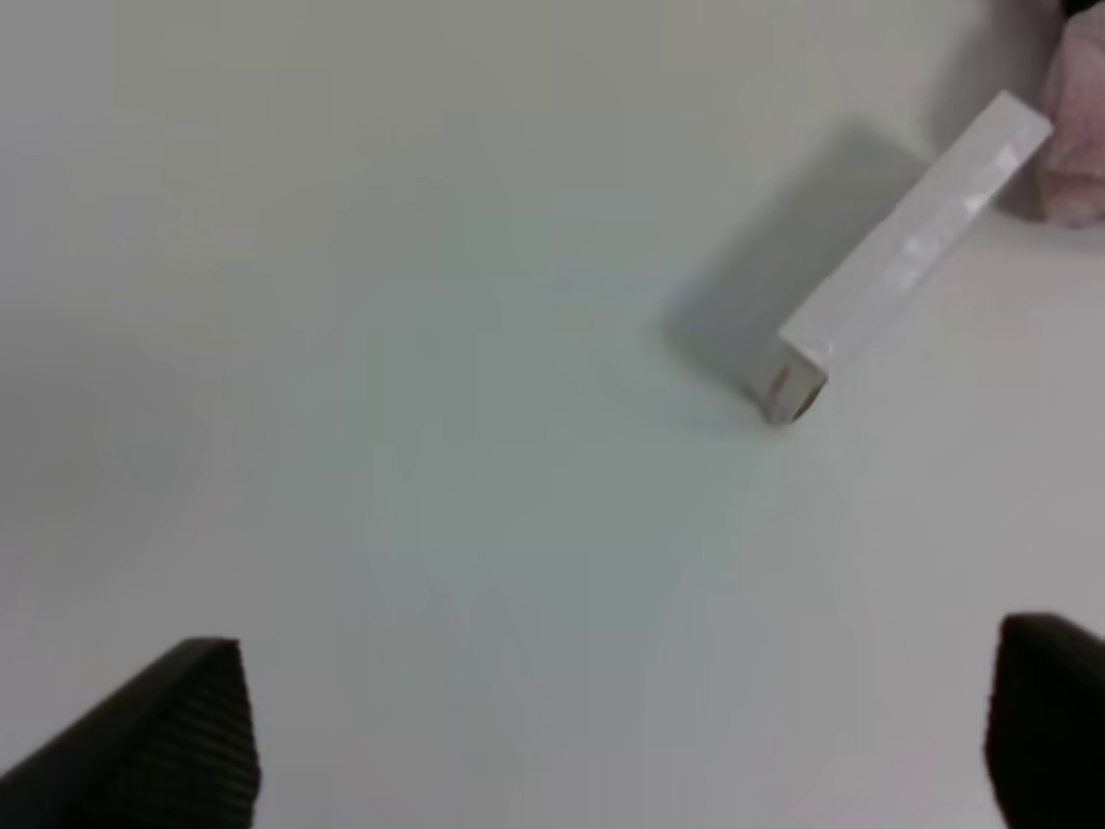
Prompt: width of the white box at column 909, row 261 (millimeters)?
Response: 29 mm.

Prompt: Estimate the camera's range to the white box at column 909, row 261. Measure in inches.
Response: 17.4 in.

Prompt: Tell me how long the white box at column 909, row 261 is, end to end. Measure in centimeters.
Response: 17.3 cm.

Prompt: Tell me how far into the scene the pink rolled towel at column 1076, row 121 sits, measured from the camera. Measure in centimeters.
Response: 46.6 cm.

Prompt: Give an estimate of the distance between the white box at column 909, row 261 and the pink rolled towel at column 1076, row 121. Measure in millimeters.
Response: 107 mm.

